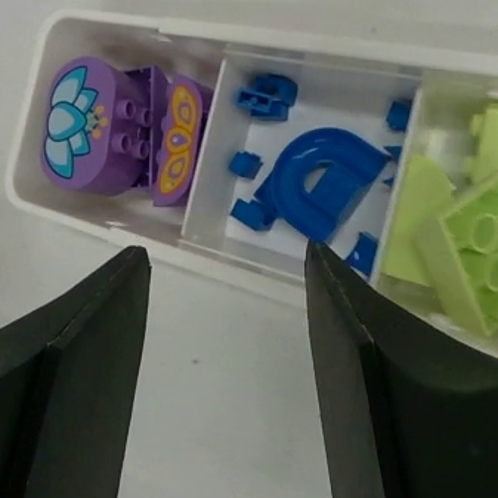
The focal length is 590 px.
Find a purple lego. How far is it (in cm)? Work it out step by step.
Location: (189, 99)
Edges: (165, 204), (192, 80)
Span in the image = √((192 - 165)² + (204 - 80)²) = 127 px
Real span ≈ 5.8 cm
Distance = focal length · real span / span in the image = 590 · 5.8 / 127 = 26.9 cm
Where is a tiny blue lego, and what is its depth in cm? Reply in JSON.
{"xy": [396, 110], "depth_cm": 25.0}
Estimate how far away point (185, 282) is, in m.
0.30
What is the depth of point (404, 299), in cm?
21.9
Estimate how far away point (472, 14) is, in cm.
25.2
